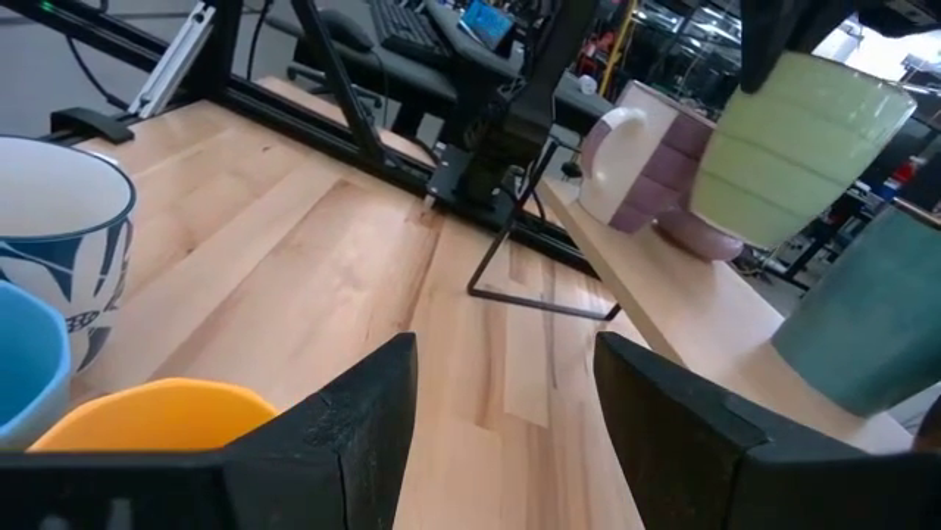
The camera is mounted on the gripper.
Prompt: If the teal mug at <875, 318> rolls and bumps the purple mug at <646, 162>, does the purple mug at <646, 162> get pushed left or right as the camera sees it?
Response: left

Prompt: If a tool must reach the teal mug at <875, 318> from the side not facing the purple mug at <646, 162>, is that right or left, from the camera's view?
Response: right

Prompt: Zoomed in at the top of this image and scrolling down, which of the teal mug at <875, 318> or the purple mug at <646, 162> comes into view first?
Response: the purple mug

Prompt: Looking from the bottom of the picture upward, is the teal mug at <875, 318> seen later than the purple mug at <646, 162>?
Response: no

